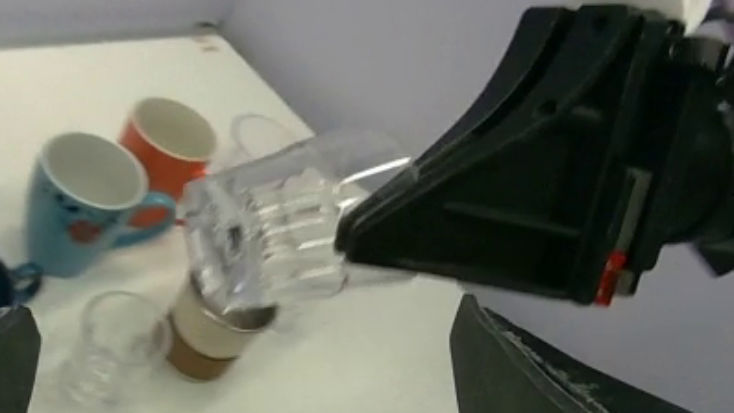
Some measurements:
Would a small pan to the left move the tan cup closer to the edge of the picture?
=> No
Is the tan cup neither right of the centre nor in the exact middle of the photo?
=> Yes
Moving the light-blue mug at (93, 213) the greatest distance sideways to touch a side border, which border, left or right, would it touch?
=> Right
